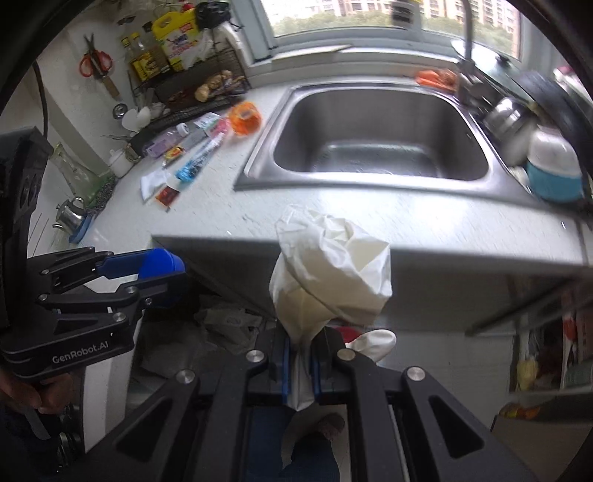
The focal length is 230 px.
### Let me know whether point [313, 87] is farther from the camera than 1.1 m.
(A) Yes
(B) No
(B) No

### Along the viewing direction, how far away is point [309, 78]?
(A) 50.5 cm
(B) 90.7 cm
(A) 50.5 cm

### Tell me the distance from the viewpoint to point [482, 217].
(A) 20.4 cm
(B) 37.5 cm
(A) 20.4 cm

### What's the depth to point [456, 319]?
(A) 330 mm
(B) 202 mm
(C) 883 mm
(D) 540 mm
(D) 540 mm

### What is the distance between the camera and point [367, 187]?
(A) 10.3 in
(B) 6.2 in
(A) 10.3 in

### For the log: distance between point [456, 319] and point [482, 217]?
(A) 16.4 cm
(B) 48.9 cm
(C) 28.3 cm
(B) 48.9 cm

